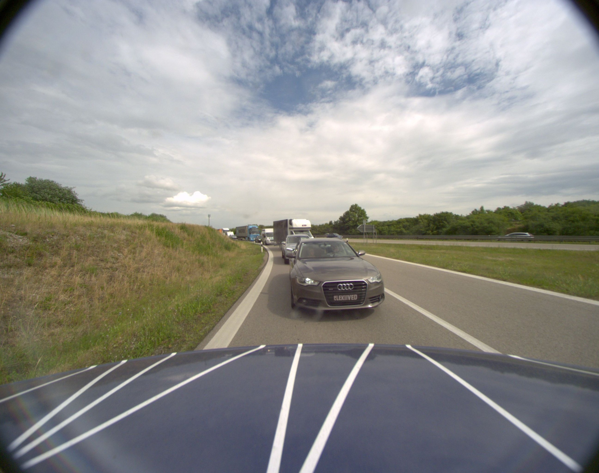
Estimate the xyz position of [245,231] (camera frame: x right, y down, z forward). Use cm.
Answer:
(-1494, -183, 5665)

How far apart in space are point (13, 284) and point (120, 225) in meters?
7.34

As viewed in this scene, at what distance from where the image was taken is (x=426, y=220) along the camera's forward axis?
54.9 meters

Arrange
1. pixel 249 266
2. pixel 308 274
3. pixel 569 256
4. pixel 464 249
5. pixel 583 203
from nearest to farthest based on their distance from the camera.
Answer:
1. pixel 308 274
2. pixel 249 266
3. pixel 569 256
4. pixel 464 249
5. pixel 583 203

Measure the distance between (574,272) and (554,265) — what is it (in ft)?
5.79

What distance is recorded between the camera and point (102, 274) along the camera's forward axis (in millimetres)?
6754

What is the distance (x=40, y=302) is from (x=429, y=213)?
69.6 meters

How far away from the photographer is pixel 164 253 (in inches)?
414

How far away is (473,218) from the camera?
49124mm

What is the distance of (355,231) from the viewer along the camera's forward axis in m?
74.2

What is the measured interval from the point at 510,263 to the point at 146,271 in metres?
19.2

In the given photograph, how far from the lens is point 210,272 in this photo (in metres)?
11.2

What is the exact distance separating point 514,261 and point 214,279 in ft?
58.3

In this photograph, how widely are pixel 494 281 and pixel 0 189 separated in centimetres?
6200

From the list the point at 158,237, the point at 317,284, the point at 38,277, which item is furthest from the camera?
the point at 158,237

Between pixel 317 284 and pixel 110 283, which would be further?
pixel 110 283

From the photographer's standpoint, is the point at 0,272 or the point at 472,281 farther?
the point at 472,281

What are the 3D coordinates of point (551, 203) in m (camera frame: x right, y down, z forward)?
(52.02, -7.27, 43.69)

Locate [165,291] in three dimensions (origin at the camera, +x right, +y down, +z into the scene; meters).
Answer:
(-4.80, 1.87, 7.47)

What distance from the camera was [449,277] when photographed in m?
7.52

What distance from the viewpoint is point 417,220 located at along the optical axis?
200 feet

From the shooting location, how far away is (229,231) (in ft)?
246

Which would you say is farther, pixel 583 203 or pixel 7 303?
pixel 583 203
